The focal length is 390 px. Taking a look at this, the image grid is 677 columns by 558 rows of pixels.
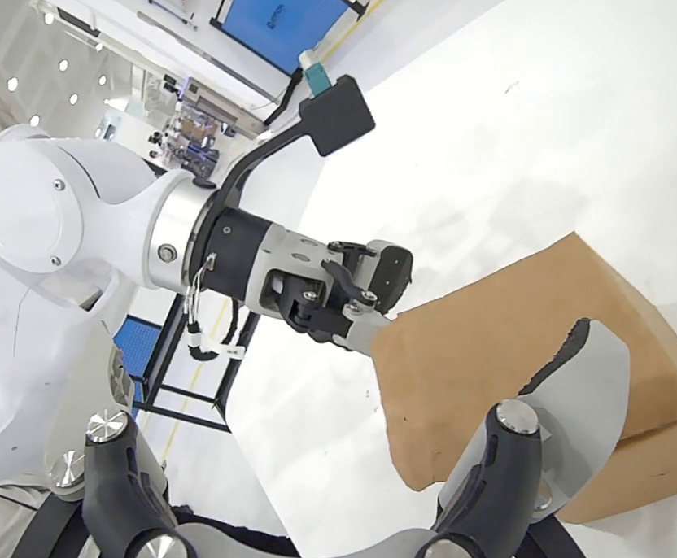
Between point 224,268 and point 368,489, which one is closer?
point 224,268

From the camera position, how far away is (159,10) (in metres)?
3.22

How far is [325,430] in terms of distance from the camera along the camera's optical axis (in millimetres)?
388

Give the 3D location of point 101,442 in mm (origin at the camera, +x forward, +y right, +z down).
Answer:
(76, -48, 33)

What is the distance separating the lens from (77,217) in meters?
0.21

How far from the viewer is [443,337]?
18.2cm

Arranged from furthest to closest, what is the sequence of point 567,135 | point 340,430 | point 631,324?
point 340,430, point 567,135, point 631,324

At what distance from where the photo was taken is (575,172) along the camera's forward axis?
26.7 centimetres

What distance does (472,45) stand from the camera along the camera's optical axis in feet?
1.45

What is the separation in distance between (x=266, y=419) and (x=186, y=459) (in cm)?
272.5

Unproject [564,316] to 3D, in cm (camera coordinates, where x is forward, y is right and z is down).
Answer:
(15.0, 8.7, 1.5)

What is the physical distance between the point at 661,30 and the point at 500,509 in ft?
1.07

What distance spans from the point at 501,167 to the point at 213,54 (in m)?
4.03

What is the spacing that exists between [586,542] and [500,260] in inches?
7.37

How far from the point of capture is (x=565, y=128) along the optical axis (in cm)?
28.7

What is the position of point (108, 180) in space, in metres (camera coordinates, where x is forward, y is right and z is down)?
(0.223, -0.133, -0.057)

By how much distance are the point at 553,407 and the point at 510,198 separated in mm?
265

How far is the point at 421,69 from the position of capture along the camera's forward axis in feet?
1.73

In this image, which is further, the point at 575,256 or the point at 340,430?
the point at 340,430

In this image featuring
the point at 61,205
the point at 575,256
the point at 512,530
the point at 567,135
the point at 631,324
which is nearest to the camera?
the point at 512,530

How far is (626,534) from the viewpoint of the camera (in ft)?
0.55

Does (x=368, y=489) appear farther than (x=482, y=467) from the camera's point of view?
Yes

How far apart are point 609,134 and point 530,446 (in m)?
0.26
